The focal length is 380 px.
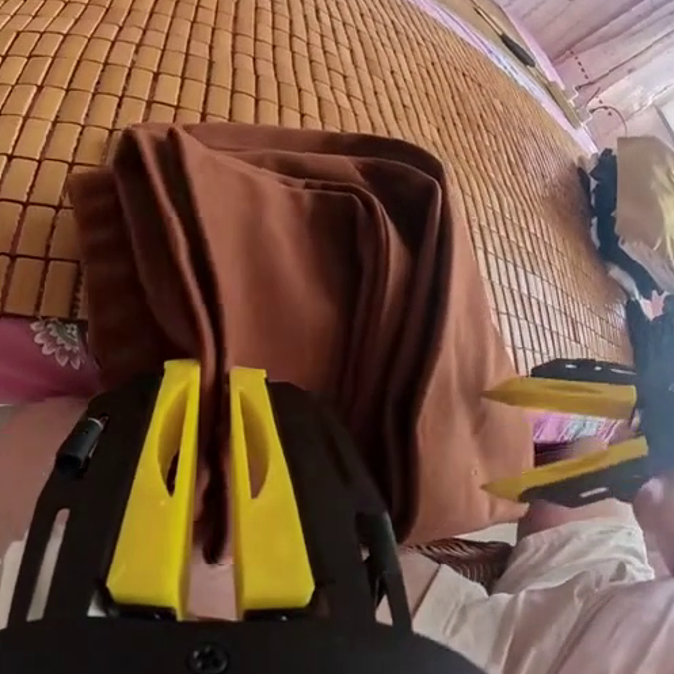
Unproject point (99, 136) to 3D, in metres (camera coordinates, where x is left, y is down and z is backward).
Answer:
(0.191, -0.180, -0.260)

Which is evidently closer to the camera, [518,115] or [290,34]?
[290,34]

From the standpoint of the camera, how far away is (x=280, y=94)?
0.392 m

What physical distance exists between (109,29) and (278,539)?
1.639 ft

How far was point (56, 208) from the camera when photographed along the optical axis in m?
0.228

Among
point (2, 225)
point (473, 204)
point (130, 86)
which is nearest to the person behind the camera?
point (2, 225)

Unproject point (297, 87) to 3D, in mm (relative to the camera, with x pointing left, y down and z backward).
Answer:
(30, -305, -416)

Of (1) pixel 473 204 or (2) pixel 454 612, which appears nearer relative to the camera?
(2) pixel 454 612

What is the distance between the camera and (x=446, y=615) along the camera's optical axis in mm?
303

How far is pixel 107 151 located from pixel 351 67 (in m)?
0.412

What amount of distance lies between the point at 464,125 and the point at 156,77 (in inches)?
21.93

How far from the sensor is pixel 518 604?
12.60 inches

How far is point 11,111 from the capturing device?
21.7 centimetres

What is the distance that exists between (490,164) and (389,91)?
0.238m

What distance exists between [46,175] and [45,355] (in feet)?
0.486

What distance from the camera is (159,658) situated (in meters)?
0.039

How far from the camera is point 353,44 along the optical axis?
0.534 metres

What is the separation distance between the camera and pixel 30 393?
0.716 feet

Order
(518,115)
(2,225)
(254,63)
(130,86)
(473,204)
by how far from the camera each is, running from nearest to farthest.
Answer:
(2,225), (130,86), (254,63), (473,204), (518,115)

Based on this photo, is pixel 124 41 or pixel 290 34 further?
pixel 290 34

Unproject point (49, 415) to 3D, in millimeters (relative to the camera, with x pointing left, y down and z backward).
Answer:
(196, 54, -208)

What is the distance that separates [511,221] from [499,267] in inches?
5.42

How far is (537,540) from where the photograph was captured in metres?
0.449
